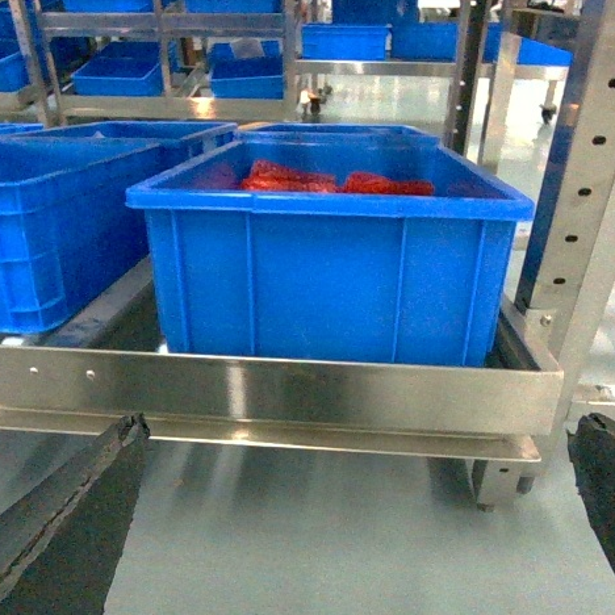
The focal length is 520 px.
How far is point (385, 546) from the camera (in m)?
0.729
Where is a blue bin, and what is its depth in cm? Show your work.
Position in the image: (373, 279)
Endpoints: (152, 244), (508, 258)
Span in pixels = sqrt((508 - 152)**2 + (258 - 244)**2) = 356 px
Physical span ~ 32.0 cm
Depth = focal length * physical span / span in pixels = 520 * 32.0 / 356 = 46.7 cm
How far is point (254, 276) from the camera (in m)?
0.478
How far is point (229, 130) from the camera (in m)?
1.184
